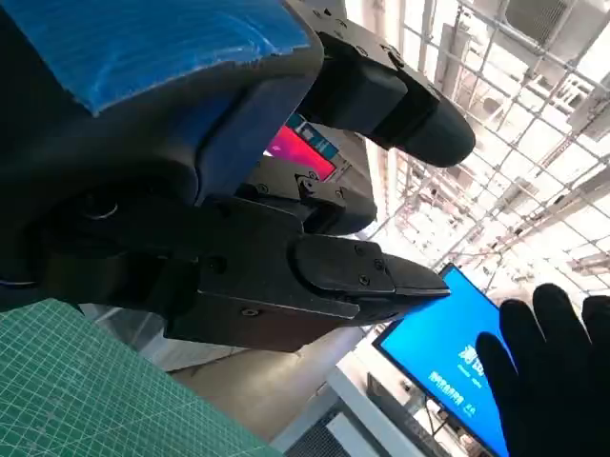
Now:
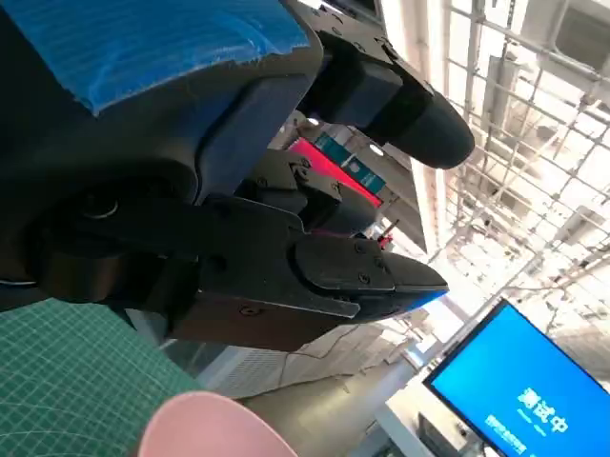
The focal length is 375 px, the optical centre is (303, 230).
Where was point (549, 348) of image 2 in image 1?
[488, 308]
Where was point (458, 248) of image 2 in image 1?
[407, 216]
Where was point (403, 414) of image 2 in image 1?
[353, 375]
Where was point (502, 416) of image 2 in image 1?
[444, 372]
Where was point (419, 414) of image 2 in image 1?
[368, 374]
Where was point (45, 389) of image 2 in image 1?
out of view
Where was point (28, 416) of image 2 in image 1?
out of view
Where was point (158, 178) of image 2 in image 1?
on the gripper
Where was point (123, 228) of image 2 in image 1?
on the gripper
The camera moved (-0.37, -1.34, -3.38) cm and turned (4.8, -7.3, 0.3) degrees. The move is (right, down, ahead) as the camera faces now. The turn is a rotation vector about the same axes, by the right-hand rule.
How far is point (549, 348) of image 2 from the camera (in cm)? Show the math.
In image 1: (488, 308)
Lens distortion: small
Corrected for the turn = (488, 308) rotated by (-4.8, 7.3, -0.3) degrees = (557, 348)
Shift in x = 557 - 549 = 8 px, too small to triangulate
Depth ~ 98.8 cm
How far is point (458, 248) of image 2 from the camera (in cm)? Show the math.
In image 1: (407, 216)
Lens distortion: small
Corrected for the turn = (407, 216) rotated by (-4.8, 7.3, -0.3) degrees = (461, 247)
Shift in x = 461 - 458 = 3 px, too small to triangulate
Depth ~ 485.3 cm
